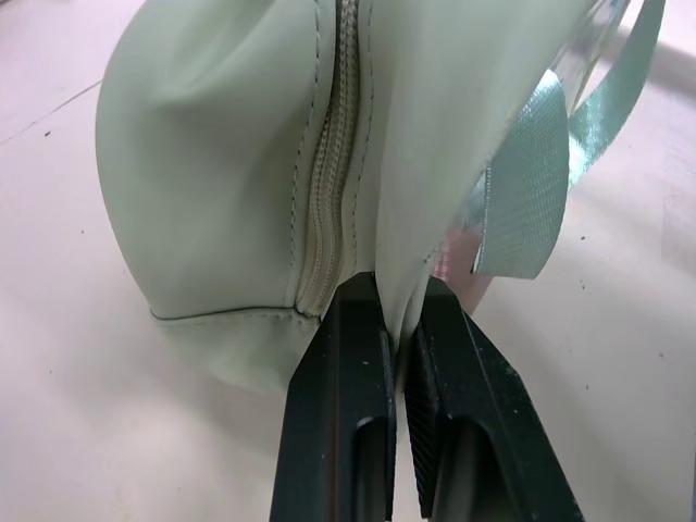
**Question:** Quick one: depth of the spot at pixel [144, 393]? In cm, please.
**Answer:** 17.2 centimeters

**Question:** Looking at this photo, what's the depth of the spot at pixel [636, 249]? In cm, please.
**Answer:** 24.4 centimeters

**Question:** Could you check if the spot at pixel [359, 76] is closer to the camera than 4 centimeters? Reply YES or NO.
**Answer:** NO

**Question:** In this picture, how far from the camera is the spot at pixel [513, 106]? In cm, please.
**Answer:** 6.2 centimeters

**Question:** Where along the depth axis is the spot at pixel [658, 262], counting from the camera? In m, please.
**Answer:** 0.240 meters

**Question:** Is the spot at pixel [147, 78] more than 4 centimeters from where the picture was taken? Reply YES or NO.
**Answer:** YES

